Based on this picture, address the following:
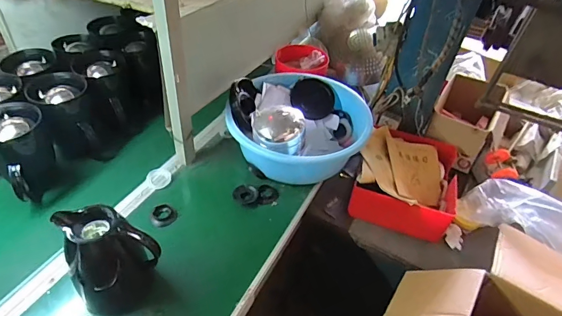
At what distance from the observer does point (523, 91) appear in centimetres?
227.7

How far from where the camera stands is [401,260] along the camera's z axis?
109.8 centimetres

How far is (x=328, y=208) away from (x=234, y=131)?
419 millimetres

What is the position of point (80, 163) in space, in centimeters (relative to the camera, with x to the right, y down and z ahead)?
(-51.6, 1.4, 97.1)

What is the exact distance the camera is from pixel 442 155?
1.279m

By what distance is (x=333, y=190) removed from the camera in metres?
1.216

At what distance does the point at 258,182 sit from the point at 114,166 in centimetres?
38.7

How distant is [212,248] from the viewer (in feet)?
2.891

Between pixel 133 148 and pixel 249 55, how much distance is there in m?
0.498

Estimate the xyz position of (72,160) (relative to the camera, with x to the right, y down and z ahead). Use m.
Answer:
(-0.528, 0.006, 0.956)

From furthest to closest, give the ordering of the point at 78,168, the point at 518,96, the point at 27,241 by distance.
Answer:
the point at 518,96 > the point at 78,168 > the point at 27,241

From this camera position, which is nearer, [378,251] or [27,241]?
[27,241]

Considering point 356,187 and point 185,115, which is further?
point 356,187

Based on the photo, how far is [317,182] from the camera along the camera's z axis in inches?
40.59

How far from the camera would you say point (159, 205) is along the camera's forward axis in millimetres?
916

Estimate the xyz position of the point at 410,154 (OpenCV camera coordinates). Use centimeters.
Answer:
(41.9, -1.1, 121.8)

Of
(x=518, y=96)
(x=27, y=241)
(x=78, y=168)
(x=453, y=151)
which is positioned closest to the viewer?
(x=27, y=241)

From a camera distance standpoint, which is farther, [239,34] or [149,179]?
[239,34]

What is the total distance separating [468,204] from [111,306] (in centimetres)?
102.4

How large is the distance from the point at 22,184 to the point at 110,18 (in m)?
0.551

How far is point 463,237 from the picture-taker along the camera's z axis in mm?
1192

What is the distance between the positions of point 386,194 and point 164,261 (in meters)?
0.607

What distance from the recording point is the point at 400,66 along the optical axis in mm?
1044
